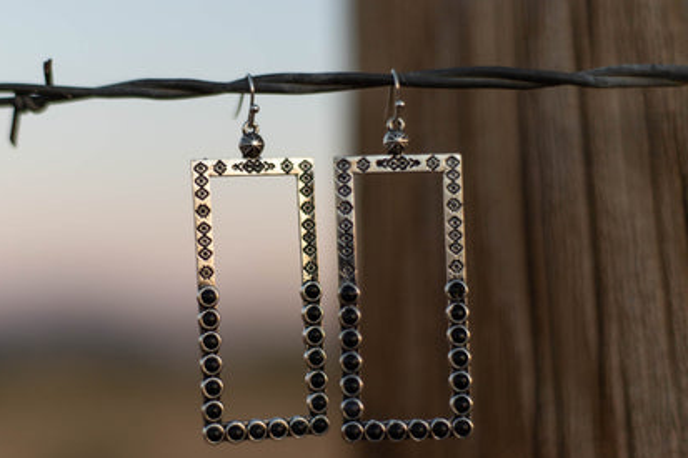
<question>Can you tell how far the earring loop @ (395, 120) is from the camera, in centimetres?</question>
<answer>30.2 cm, roughly.</answer>
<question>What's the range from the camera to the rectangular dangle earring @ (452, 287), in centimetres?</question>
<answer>It's 30.2 cm away.</answer>
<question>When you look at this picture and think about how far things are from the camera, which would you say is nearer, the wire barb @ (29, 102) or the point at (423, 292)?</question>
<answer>The wire barb @ (29, 102) sits closer.</answer>
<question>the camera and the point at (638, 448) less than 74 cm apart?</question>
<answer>yes</answer>
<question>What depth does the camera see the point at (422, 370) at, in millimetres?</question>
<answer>About 376 mm from the camera.</answer>
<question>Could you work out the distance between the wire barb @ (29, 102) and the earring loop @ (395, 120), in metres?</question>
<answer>0.081 m</answer>
